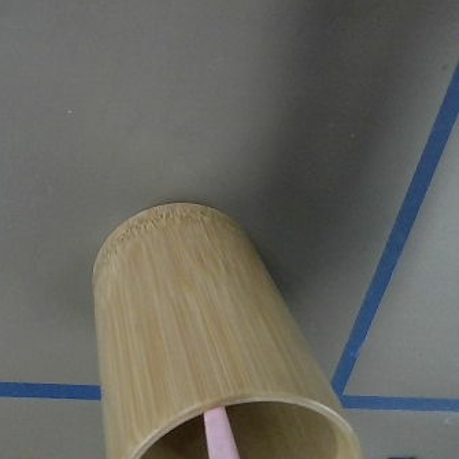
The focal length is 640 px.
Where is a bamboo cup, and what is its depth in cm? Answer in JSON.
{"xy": [197, 333], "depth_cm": 20.9}
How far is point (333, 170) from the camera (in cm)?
29.4
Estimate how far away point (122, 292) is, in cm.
25.0
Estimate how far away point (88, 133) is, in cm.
26.9
